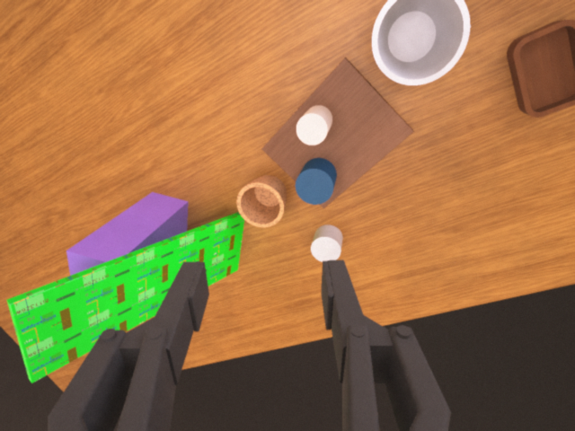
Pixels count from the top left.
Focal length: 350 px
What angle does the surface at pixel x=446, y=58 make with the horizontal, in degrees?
85

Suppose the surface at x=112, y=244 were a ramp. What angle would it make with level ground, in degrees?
90

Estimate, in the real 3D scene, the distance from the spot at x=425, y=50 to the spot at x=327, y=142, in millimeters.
127

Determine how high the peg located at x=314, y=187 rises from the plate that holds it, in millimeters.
39

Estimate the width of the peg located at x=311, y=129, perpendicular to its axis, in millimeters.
30

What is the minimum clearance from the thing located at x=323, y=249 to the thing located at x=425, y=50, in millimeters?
186

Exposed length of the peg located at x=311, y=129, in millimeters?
49

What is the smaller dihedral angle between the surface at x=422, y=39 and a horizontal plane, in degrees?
0

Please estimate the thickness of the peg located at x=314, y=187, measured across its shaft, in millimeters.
41

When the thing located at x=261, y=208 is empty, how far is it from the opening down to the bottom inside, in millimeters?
39

